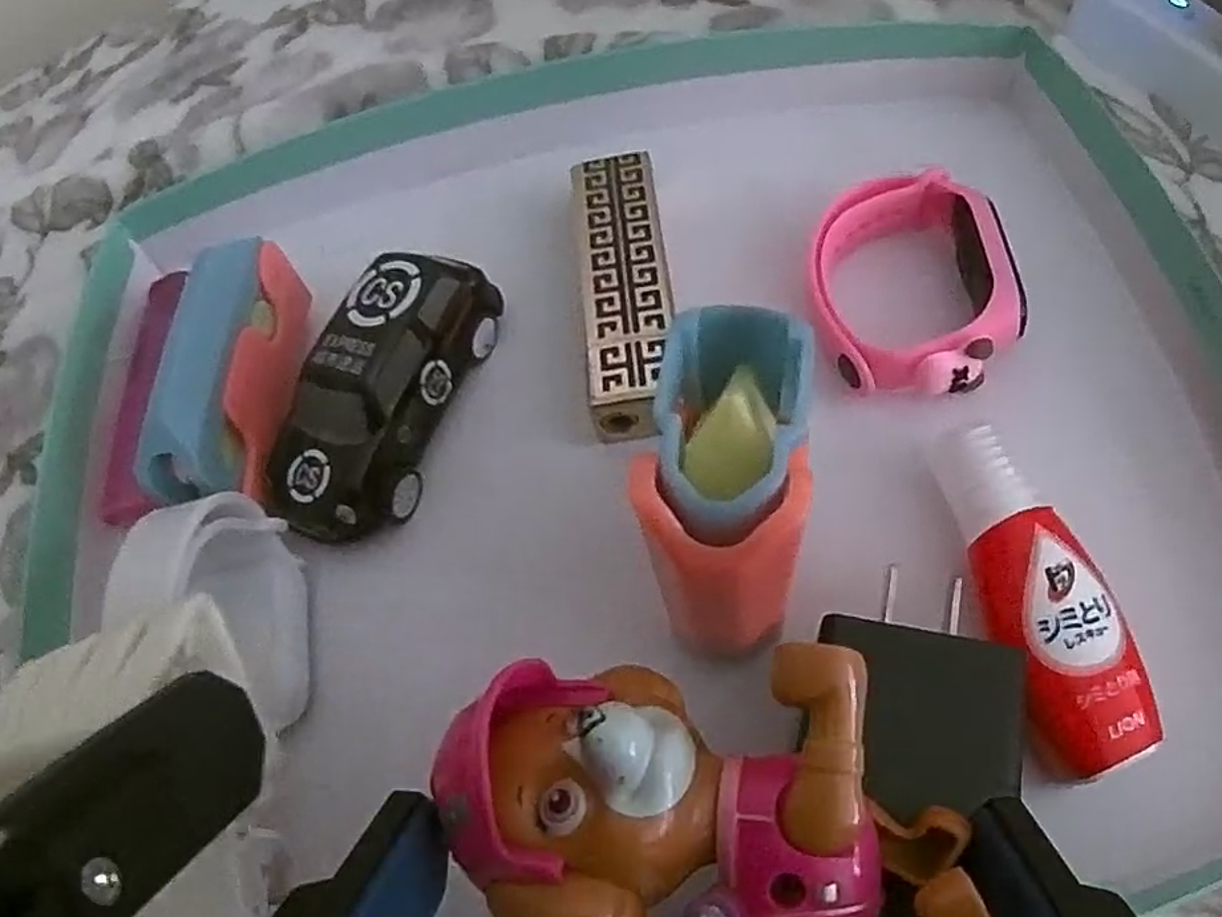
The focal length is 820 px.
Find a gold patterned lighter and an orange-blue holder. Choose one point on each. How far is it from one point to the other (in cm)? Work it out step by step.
Gold patterned lighter: at (623, 298), depth ≈ 17.6 cm
Orange-blue holder: at (728, 496), depth ≈ 10.0 cm
Offset in the image plane ≈ 5.7 cm
Depth offset = 17.6 − 10.0 = 7.6 cm
Distance = √(offset in the image plane² + depth offset²) = √(5.7² + 7.6²) = 9.5 cm
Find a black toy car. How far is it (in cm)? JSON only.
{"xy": [389, 388], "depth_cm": 16.2}
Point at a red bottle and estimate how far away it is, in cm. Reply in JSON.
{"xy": [1059, 643], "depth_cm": 14.1}
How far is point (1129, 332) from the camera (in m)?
0.187
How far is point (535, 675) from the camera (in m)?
0.111
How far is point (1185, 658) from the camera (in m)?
0.158
